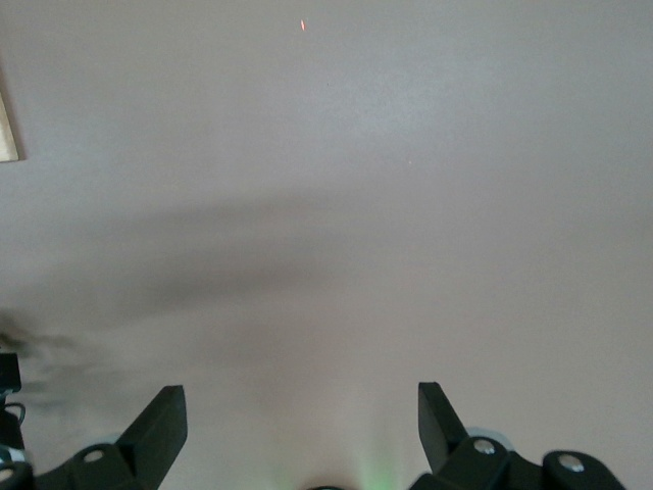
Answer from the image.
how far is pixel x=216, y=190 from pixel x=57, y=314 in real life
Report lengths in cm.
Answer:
33.0 centimeters.
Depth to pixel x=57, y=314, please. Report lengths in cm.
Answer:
61.6 centimeters.
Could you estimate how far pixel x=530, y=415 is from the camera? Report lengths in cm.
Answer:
65.7 centimeters.
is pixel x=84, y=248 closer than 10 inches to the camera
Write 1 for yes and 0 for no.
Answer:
0
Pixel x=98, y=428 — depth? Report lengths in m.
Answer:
0.667 meters.
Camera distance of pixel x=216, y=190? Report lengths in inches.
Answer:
22.4 inches.
